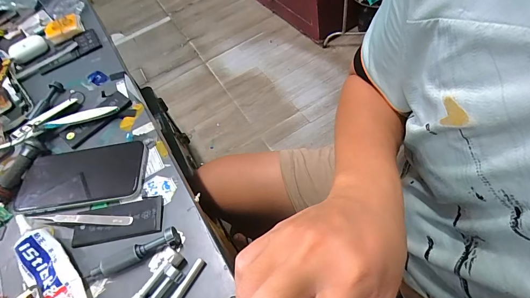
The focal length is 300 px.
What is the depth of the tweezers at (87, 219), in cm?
32.2
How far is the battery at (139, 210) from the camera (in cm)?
31.7
